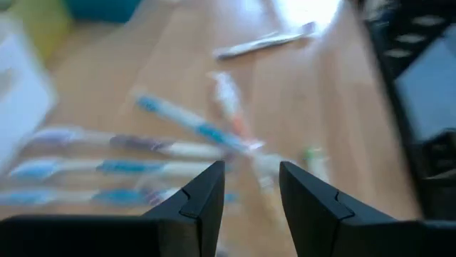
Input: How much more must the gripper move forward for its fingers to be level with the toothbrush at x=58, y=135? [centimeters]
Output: 10.4
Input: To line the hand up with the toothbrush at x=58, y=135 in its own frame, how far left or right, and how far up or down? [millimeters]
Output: left by 173, then down by 23
